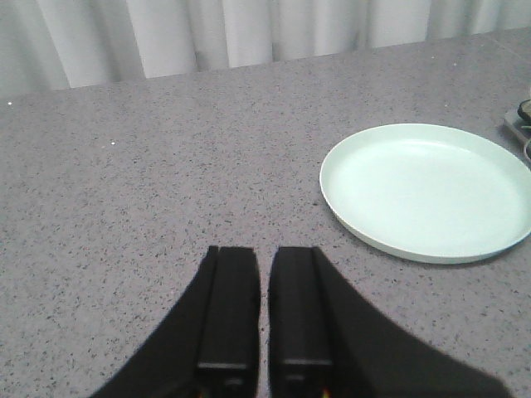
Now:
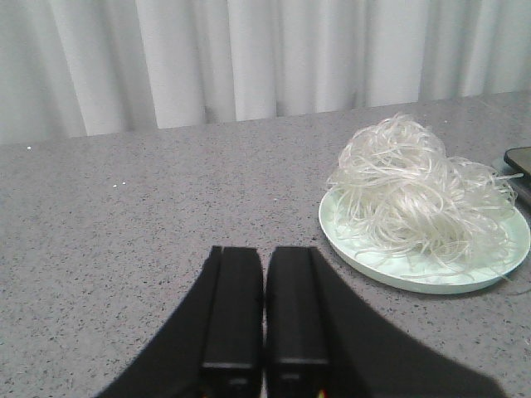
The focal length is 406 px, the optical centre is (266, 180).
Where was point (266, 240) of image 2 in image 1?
[266, 207]
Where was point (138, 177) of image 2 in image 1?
[128, 136]
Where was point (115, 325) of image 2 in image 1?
[113, 302]
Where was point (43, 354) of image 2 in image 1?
[41, 334]
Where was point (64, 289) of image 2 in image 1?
[58, 264]
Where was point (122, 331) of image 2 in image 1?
[120, 308]
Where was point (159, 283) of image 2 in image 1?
[156, 255]
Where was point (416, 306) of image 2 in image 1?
[421, 276]
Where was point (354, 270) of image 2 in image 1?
[357, 239]
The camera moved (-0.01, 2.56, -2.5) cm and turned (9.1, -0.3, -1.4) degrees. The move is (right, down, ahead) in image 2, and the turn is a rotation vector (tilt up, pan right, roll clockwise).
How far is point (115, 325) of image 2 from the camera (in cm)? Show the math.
Same point in image 1: (113, 302)
Lens distortion: small
Corrected for the turn = (113, 302) rotated by (-9.1, 0.3, 1.4) degrees = (102, 372)
Disparity in y = 372 - 325 = 47 px
Pixels from centre = 372 - 180 = 192 px
Depth = (focal length × move down - pixels from centre × move ahead) / disparity = (406 × 2.56 - 192 × (-2.5)) / 47 = (1039.36 - (-480)) / 47 = 1519.36 / 47 = 32.3 cm
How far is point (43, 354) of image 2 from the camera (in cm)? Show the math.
Same point in image 1: (41, 334)
Lens distortion: small
Corrected for the turn = (41, 334) rotated by (-9.1, 0.3, 1.4) degrees = (22, 406)
Disparity in y = 406 - 354 = 52 px
Pixels from centre = 406 - 180 = 226 px
Depth = (focal length × move down - pixels from centre × move ahead) / disparity = (406 × 2.56 - 226 × (-2.5)) / 52 = (1039.36 - (-565)) / 52 = 1604.36 / 52 = 30.9 cm
